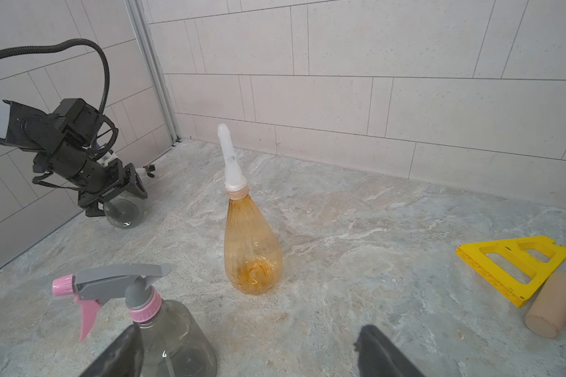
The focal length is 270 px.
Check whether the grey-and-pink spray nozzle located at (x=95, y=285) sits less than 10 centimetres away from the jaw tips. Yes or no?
no
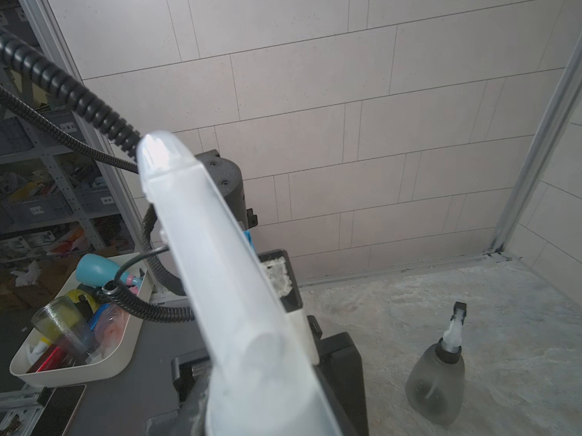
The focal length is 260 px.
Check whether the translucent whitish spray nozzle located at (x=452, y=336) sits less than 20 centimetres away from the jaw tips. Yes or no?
no
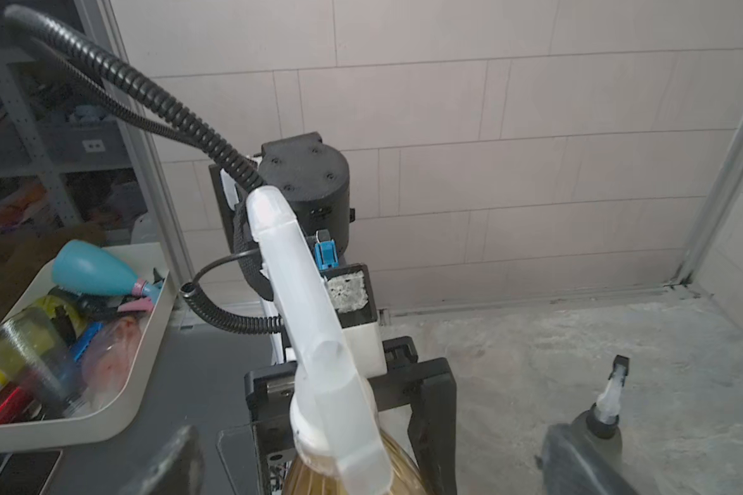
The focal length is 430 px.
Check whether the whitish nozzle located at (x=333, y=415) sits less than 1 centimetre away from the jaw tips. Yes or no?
no
